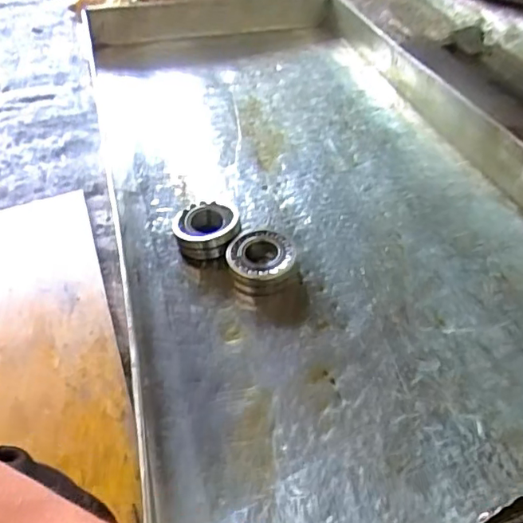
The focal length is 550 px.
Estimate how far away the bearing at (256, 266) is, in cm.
93.4
